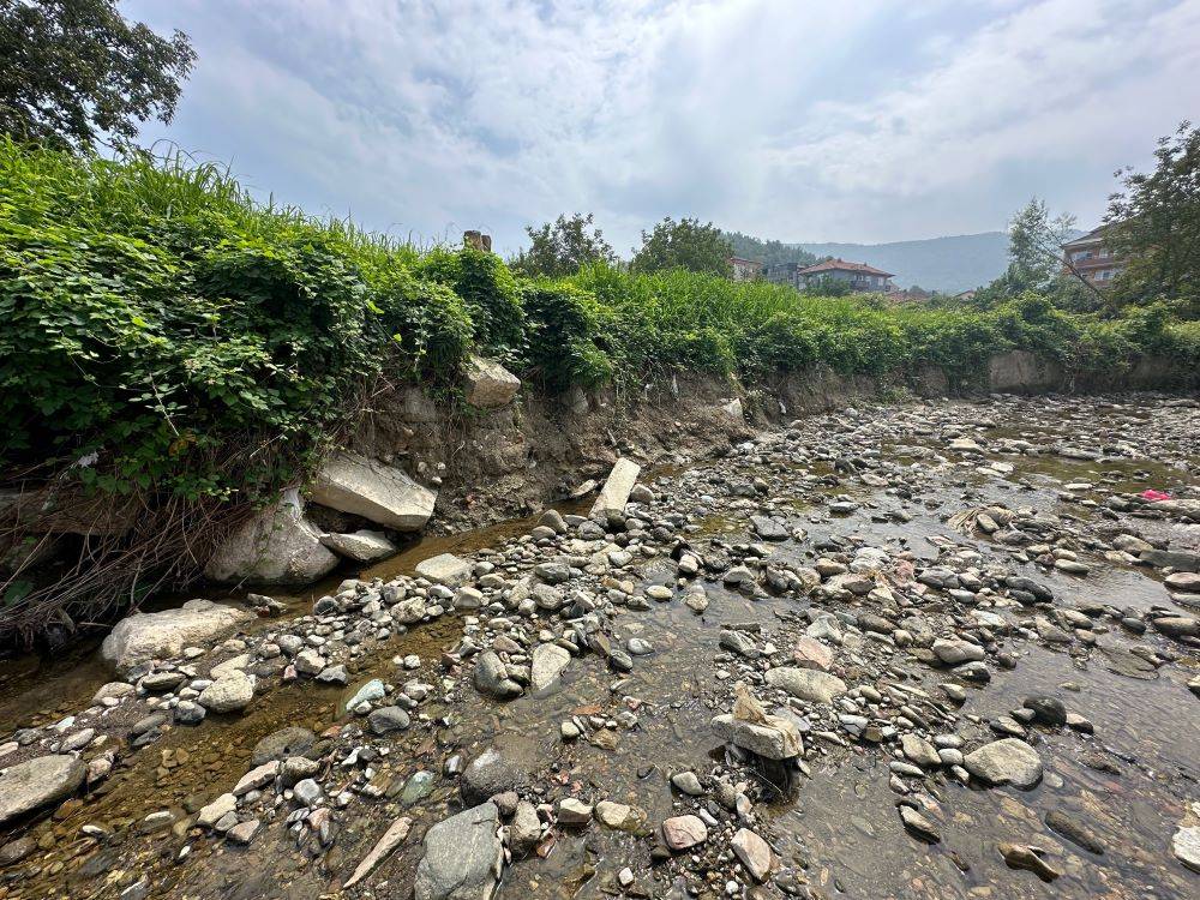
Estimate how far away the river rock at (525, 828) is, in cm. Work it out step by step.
Edge pixels: (530, 803), (520, 854)
Physical span ≈ 25.4 cm
Apparent span = sqrt((530 - 520)^2 + (854 - 803)^2) = 52 px
Focal length ≈ 440 px
Depth = focal length * physical span / apparent span = 440 * 25.4 / 52 = 214.9 cm
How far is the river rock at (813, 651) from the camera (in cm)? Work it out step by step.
Edge pixels: (793, 648), (834, 659)
Physical span ≈ 32.4 cm
Apparent span = sqrt((834 - 793)^2 + (659 - 648)^2) = 42 px
Depth = focal length * physical span / apparent span = 440 * 32.4 / 42 = 339.4 cm
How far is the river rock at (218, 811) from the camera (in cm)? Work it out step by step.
Edge pixels: (196, 825), (236, 796)
Physical span ≈ 25.0 cm
Apparent span = sqrt((236 - 196)^2 + (825 - 796)^2) = 49 px
Depth = focal length * physical span / apparent span = 440 * 25.0 / 49 = 224.5 cm
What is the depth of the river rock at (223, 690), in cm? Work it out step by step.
Edge pixels: (198, 697), (253, 697)
Physical span ≈ 37.1 cm
Apparent span = 253 - 198 = 55 px
Depth = focal length * physical span / apparent span = 440 * 37.1 / 55 = 296.8 cm
